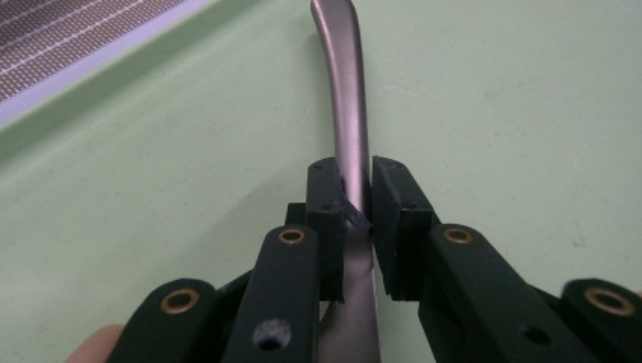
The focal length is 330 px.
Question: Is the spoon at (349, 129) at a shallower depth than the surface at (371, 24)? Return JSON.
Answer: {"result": true}

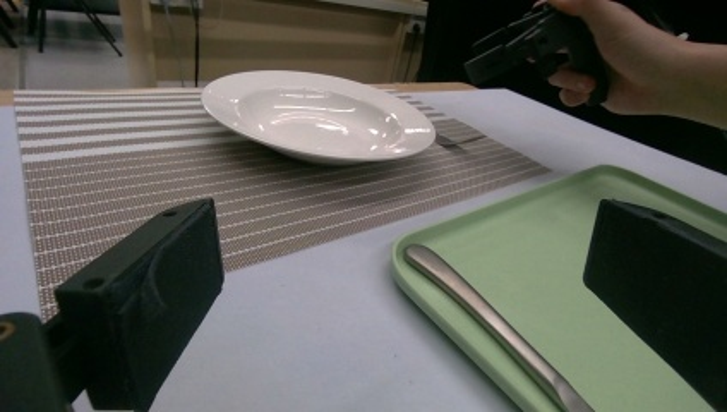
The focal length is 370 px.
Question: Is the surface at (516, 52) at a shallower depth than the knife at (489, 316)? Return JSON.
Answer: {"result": false}

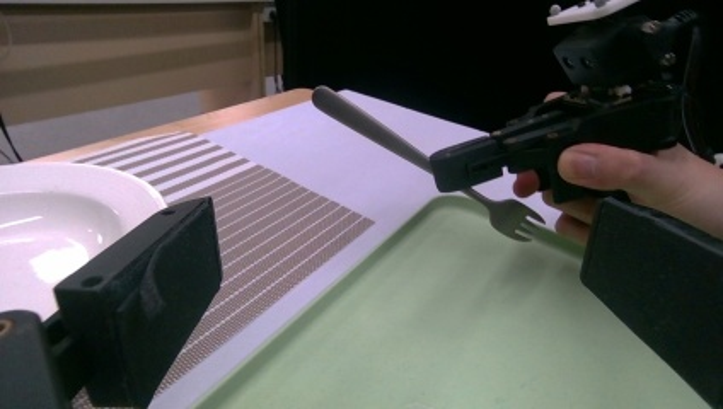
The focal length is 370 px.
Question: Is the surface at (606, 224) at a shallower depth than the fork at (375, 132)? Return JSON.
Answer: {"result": true}

